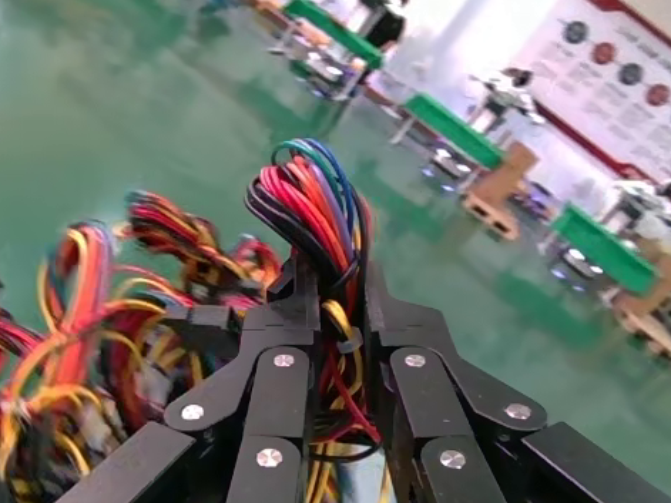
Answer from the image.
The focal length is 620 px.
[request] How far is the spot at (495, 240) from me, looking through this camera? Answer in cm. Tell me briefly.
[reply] Close to 473cm.
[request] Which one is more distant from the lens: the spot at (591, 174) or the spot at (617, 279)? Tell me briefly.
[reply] The spot at (591, 174) lies farther out.
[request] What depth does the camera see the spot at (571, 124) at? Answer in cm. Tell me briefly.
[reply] 595cm or so.
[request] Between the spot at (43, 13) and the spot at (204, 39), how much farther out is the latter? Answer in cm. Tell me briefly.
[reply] Roughly 131cm.
